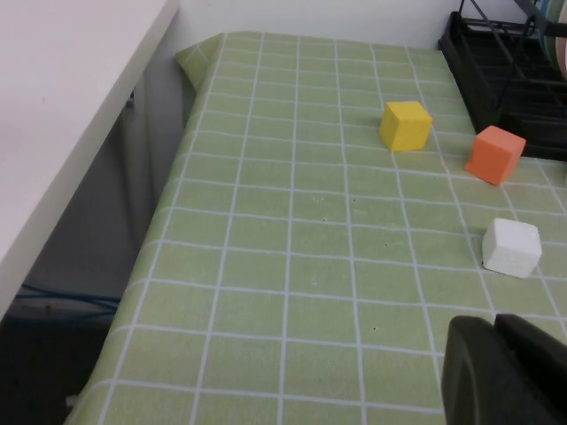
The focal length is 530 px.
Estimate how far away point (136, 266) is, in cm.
40.3
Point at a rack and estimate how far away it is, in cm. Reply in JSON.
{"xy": [534, 106], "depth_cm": 59.9}
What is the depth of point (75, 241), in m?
1.065
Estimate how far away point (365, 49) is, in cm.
75.8
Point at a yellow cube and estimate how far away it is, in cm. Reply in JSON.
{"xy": [406, 121], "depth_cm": 52.5}
